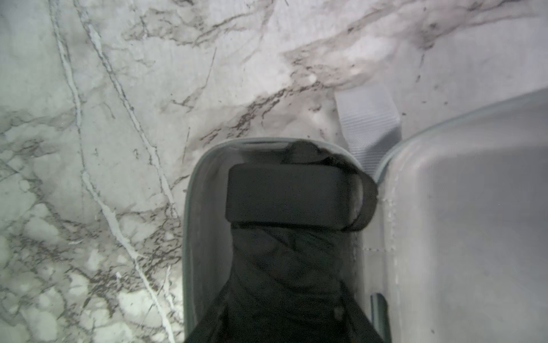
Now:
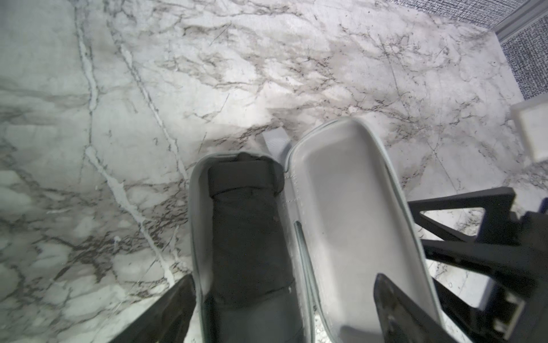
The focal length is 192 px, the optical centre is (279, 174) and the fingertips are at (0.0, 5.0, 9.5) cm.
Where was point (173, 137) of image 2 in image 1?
[153, 144]
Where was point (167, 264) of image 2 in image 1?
[163, 311]
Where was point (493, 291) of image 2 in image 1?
out of view
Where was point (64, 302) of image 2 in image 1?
[92, 329]
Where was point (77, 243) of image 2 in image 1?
[91, 276]
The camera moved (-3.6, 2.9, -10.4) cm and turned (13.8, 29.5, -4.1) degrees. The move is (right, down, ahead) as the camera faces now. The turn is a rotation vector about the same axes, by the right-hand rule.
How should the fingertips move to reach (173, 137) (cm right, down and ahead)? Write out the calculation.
Match in image 1: (153, 144)
Lens distortion: small
Corrected for the turn = (153, 144) rotated by (-13.8, -29.5, 4.1) degrees = (-81, 165)
Disparity in x = -81 - 173 = -254 px
Pixels from centre = -81 - 279 = -360 px
Depth = (focal length * move right - pixels from centre * move ahead) / disparity = (192 * (-3.6) - (-360) * (-10.4)) / (-254) = (-691.2 - 3744) / (-254) = -4435.2 / (-254) = 17.5 cm
Right of the camera: about -9.7 cm
Down from the camera: about -3.2 cm
Offset = (right, down, depth) - fingertips = (-9.7, -3.2, 17.5) - (0.0, 5.0, 9.5) = (-9.7, -8.2, 8.0) cm
Between the fingers? no
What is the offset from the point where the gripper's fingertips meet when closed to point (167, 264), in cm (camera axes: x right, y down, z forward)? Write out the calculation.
Match in image 1: (163, 311)
Lens distortion: small
Corrected for the turn = (163, 311) rotated by (-13.8, -29.5, 4.1) degrees = (-242, 592)
Disparity in x = -242 - 167 = -409 px
Pixels from centre = -242 - 279 = -521 px
Depth = (focal length * move right - pixels from centre * move ahead) / disparity = (192 * (-3.6) - (-521) * (-10.4)) / (-409) = (-691.2 - 5418.4) / (-409) = -6109.6 / (-409) = 14.9 cm
Right of the camera: about -8.8 cm
Down from the camera: about 6.5 cm
Offset = (right, down, depth) - fingertips = (-8.8, 6.5, 14.9) - (0.0, 5.0, 9.5) = (-8.8, 1.5, 5.4) cm
Between the fingers? no
